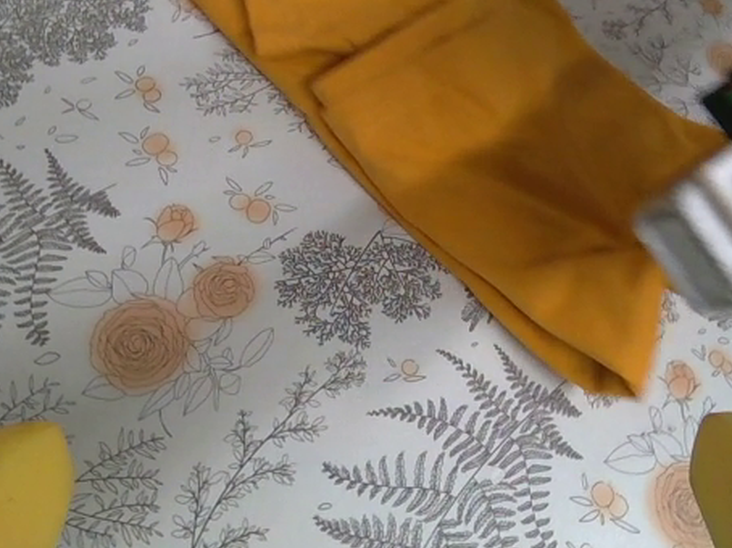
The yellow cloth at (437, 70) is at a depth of 34.8 centimeters.
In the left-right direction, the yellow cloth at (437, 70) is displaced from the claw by 3.5 centimeters right.
